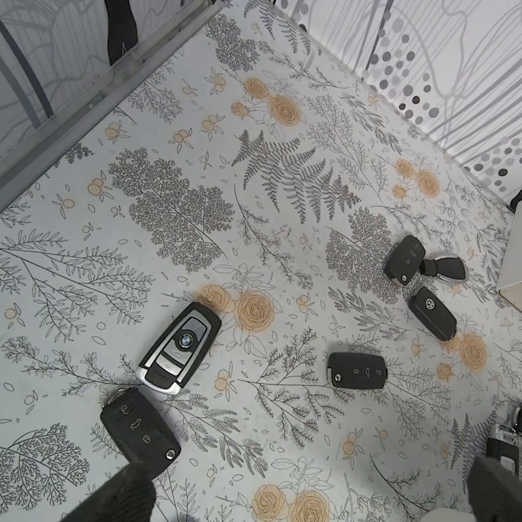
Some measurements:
Question: Estimate the left/right move needed to align the gripper with the silver-faced key @ <180, 348>.
Answer: Left 10.6 centimeters.

Question: Approach-axis distance from fingertips to the silver-faced key @ <180, 348>, please.
Answer: Around 16.5 centimeters.

